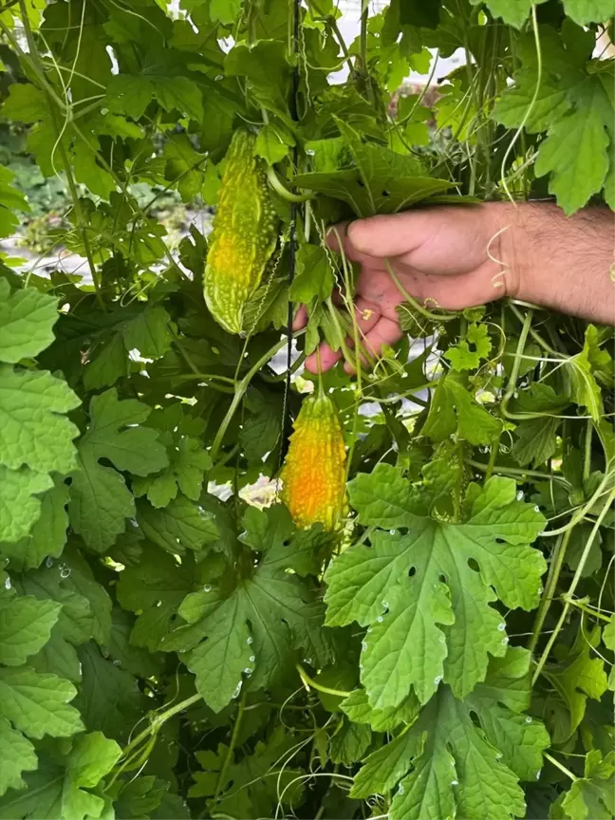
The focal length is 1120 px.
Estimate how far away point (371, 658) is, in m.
0.651
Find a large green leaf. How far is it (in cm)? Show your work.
Position in the image: (432, 585)
Edges: (369, 697), (496, 478)
Span in pixels = √((496 - 369)² + (697 - 478)²) = 253 px
Actual span ≈ 15.0 cm
Distance from the camera = focal length · actual span / span in pixels = 1120 · 15.0 / 253 = 66.4 cm
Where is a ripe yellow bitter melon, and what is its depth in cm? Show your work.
Position in the image: (239, 235)
Edges: (228, 330), (251, 133)
Span in pixels = √((251 - 228)² + (330 - 133)²) = 198 px
Actual span ≈ 13.0 cm
Distance from the camera = focal length · actual span / span in pixels = 1120 · 13.0 / 198 = 73.5 cm
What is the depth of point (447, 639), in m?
0.666
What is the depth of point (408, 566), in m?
0.673
